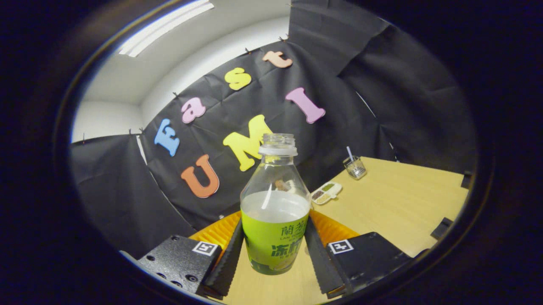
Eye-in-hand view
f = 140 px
The camera is separated from the small white compartment dish at (326,192) by 25.3 inches.
The spot at (363,177) appears at a camera distance of 22.4 inches.
The nearer to the camera, of the spot at (188,112) and the spot at (258,202), is the spot at (258,202).
The real-world distance between the small white compartment dish at (326,192) and the spot at (189,108) is approximately 48.0 inches.
The camera is separated from the spot at (380,131) by 32.6 inches.
